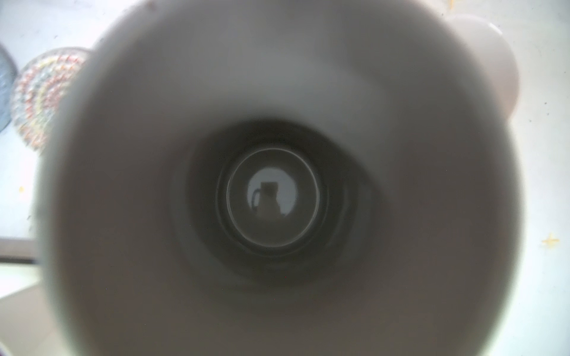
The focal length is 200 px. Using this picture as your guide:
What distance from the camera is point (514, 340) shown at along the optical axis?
0.802 feet

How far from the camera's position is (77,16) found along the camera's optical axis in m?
0.208

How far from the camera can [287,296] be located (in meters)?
0.110

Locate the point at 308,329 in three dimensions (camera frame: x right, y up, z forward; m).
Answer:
(0.013, -0.059, 0.089)

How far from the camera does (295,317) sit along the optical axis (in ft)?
0.316

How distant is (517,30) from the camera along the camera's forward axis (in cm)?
24.3

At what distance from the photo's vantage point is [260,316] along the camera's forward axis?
0.318ft

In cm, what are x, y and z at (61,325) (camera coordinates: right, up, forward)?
(-5.9, -3.5, 5.4)

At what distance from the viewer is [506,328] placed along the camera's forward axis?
9.58 inches

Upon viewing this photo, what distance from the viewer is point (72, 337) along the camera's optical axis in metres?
0.053

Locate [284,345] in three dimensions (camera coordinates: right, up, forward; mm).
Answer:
(2, -49, 67)

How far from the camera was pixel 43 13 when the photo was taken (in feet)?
0.674
